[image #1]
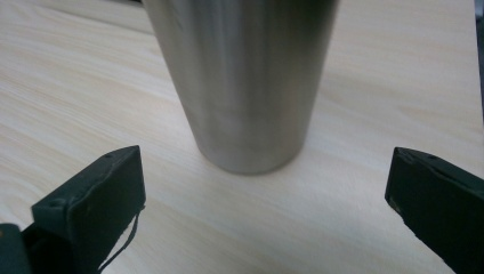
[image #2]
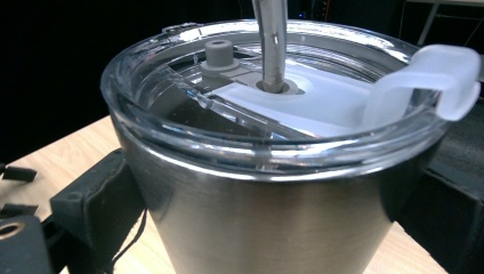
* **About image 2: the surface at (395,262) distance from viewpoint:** 31.4 cm.
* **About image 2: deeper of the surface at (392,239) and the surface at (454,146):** The surface at (454,146).
